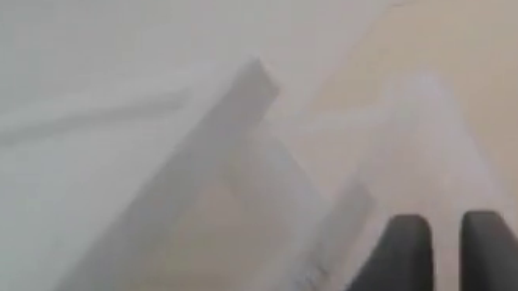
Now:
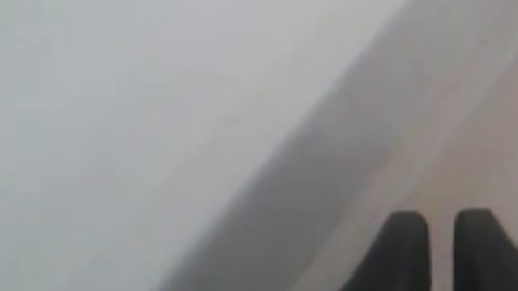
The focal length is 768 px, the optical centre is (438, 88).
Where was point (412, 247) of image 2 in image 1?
on the gripper
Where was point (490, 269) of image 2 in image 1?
on the gripper
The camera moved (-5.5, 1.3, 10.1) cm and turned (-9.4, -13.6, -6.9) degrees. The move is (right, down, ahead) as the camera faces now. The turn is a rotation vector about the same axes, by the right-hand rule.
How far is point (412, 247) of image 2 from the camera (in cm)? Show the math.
In image 1: it moves with the camera, so can't triangulate
Estimated depth ≈ 10.1 cm
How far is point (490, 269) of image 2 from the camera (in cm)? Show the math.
In image 1: it moves with the camera, so can't triangulate
Estimated depth ≈ 9.4 cm
